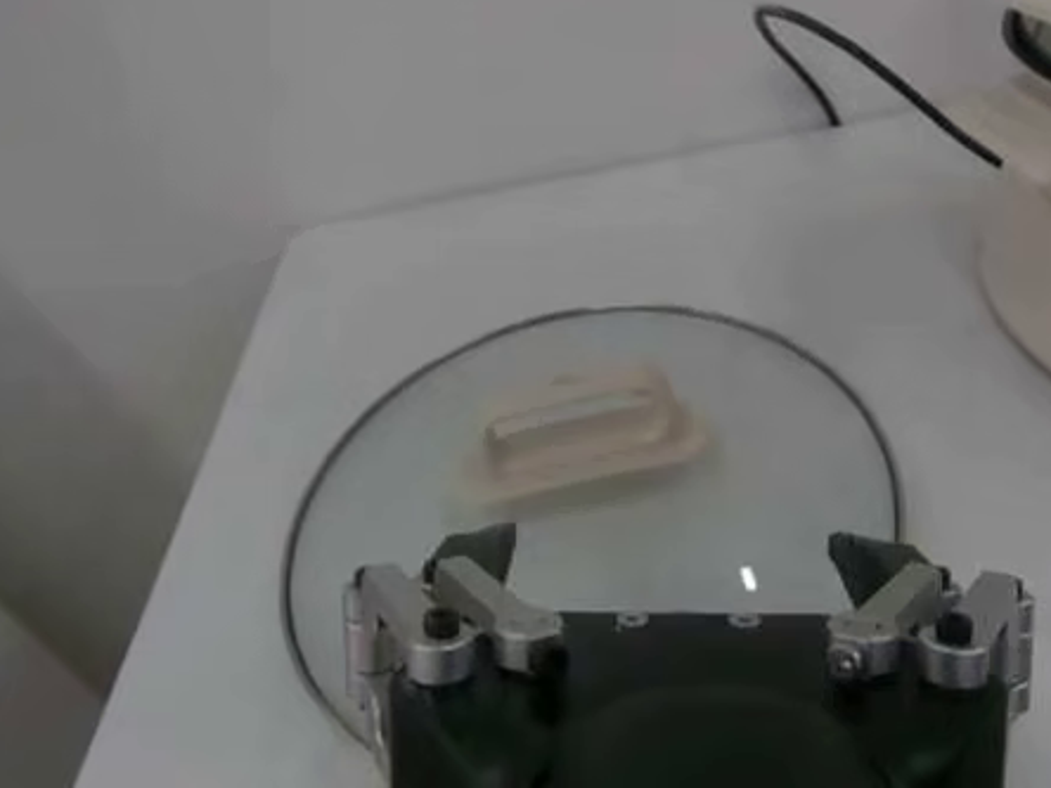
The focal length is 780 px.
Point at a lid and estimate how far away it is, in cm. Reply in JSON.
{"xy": [642, 429], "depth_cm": 33.7}
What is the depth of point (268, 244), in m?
0.624
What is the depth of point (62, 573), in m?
0.786
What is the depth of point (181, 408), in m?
0.696
